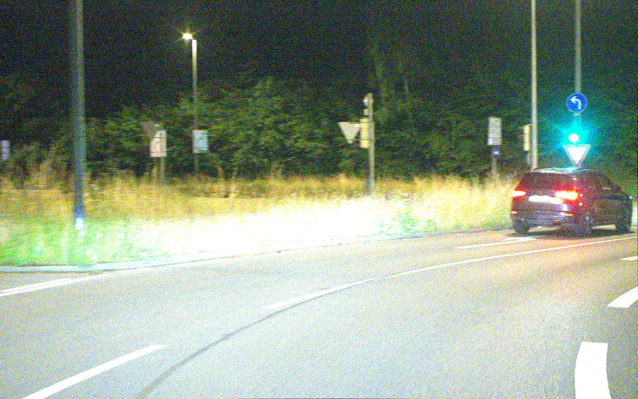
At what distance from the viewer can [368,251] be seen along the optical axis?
20.9 m

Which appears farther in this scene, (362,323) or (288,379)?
(362,323)

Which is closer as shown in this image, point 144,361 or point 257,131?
point 144,361

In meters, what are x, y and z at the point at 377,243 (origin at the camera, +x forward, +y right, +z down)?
(22.62, 1.20, 0.95)

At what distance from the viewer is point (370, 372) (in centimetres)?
879

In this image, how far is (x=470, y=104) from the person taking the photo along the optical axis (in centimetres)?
6834

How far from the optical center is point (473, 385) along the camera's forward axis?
8397mm

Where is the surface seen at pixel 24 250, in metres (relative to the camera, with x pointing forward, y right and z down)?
(15.86, -4.07, 0.77)

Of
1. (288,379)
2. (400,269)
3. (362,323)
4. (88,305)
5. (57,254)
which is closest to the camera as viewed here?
(288,379)

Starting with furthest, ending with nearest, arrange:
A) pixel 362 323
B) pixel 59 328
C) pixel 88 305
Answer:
pixel 88 305
pixel 362 323
pixel 59 328

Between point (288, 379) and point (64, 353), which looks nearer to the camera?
point (288, 379)

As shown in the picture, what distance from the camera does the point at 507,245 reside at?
2314 centimetres

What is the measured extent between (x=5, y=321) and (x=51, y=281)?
3583mm

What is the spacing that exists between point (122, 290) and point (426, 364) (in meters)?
5.60

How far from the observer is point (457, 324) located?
11727 millimetres

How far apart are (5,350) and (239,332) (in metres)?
2.31

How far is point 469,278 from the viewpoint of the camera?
1644cm

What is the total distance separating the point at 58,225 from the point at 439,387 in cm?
955

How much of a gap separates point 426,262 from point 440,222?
6578 mm

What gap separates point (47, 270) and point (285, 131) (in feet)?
194

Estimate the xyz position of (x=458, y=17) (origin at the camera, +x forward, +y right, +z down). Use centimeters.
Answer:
(6883, 858, -1069)

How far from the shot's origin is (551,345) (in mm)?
10490

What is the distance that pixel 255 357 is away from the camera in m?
9.26
